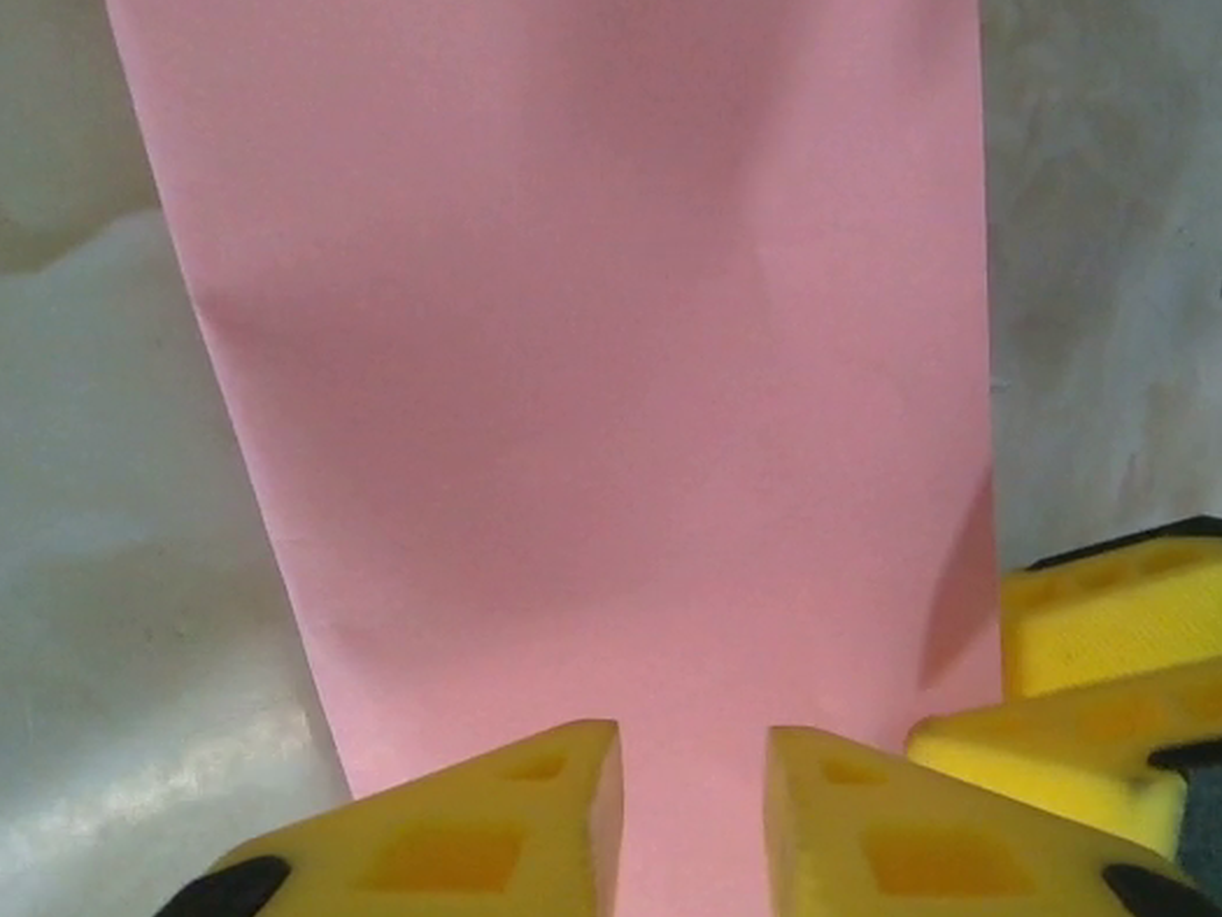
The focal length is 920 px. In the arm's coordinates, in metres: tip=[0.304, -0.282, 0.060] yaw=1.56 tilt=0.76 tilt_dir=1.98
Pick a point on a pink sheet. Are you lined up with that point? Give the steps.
Pink sheet: at (571, 182)
Going straight down, the gripper lands at: (505, 651)
Offset right in the image ~ 0.010 m
Offset up in the image ~ 0.062 m
Image right, in the arm's axes = (cos(yaw), sin(yaw)) = (cos(1.56), sin(1.56)) = (0.011, 1.000)
Image up, in the arm's axes = (-sin(yaw), cos(yaw)) = (-1.000, 0.011)
Move = offset right * image right + offset up * image up = 0.010 * (0.011, 1.000) + 0.062 * (-1.000, 0.011) = (-0.062, 0.011) m
Goal = tip + move = (0.304, -0.282) + (-0.062, 0.011) = (0.242, -0.271) m
Distance to move = sqrt((-0.062)**2 + 0.011**2) = 0.063 m
Lined up (within 0.02 m)? 0.063 >= 0.02, so no
